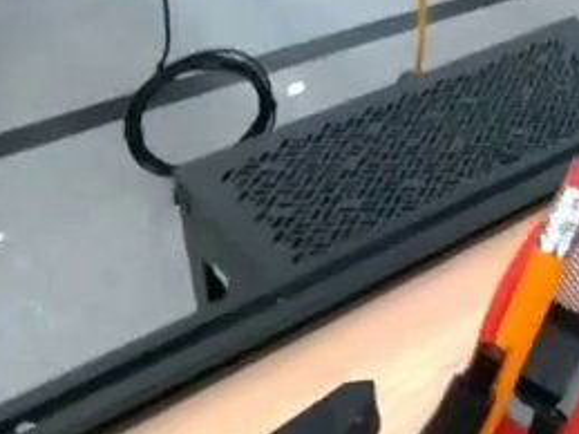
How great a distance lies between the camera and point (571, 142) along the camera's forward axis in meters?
0.340

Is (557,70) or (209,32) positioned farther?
(209,32)

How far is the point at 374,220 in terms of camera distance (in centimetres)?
67.9

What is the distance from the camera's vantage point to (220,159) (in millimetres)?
743

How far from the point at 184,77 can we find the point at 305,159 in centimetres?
107.0

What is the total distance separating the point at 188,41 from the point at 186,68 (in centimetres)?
52.3

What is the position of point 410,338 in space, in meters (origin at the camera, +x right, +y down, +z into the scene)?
(0.048, 0.048, 0.284)

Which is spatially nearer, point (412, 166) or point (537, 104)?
point (412, 166)

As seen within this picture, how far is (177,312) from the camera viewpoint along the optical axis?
1306mm

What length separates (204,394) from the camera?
27.1 cm

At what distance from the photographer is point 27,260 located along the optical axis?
139.8 cm

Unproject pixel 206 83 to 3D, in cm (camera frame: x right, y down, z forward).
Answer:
(-17.2, -29.5, 173.5)

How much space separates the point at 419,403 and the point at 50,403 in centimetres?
12.4

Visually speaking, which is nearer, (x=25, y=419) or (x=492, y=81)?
(x=25, y=419)

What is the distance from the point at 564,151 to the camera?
334 millimetres

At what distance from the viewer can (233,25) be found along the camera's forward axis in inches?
74.82

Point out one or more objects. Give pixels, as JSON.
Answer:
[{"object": "orange pencil", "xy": [524, 318]}]

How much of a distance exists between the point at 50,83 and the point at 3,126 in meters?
0.152
